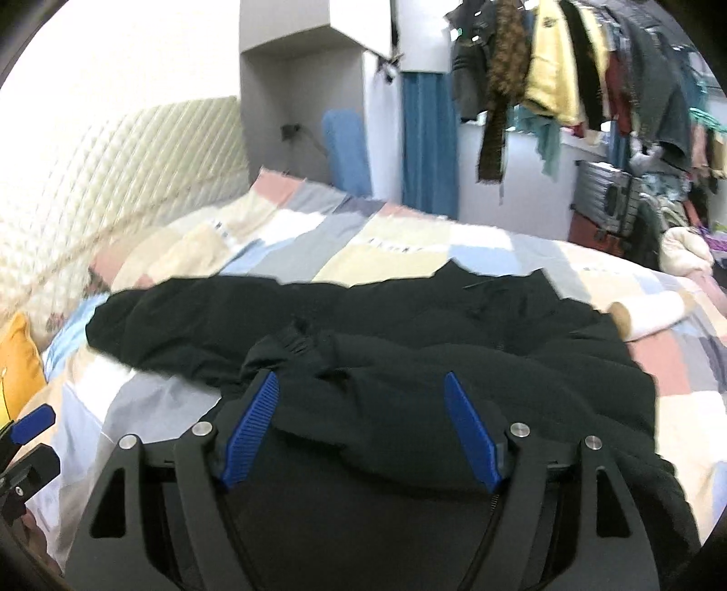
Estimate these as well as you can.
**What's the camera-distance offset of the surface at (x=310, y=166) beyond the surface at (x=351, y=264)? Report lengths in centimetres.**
82.5

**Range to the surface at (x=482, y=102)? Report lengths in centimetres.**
111.3

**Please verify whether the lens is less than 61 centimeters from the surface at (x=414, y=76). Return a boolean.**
False

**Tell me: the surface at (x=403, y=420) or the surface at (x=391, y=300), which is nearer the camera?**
surface at (x=403, y=420)

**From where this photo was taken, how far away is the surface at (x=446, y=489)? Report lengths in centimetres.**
18.0

